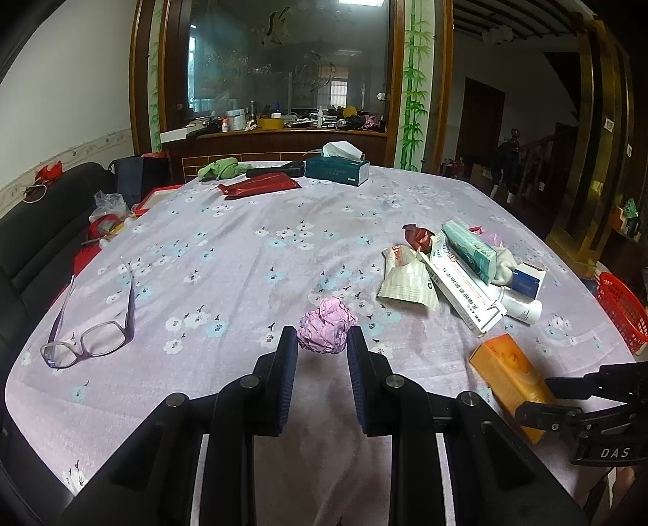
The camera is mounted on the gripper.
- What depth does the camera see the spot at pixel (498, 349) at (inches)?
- approx. 6.4in
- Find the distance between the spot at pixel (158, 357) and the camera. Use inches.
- approx. 7.0in
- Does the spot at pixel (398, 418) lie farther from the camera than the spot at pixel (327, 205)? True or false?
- false
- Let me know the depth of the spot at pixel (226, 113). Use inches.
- approx. 40.4in
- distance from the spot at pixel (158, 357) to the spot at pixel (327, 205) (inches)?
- approx. 14.8in
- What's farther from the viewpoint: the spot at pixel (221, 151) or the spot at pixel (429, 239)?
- the spot at pixel (221, 151)
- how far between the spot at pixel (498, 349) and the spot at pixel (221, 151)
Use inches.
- approx. 50.9in
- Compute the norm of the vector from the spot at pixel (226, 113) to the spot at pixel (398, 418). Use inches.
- approx. 54.3in
